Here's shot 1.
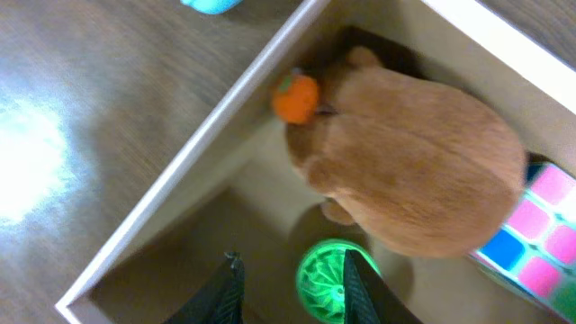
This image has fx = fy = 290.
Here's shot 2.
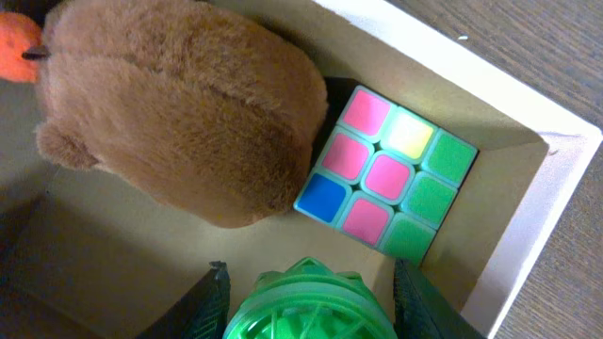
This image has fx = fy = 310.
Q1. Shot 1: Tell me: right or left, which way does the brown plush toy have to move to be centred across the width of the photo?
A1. left

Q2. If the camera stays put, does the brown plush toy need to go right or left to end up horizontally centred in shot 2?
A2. right

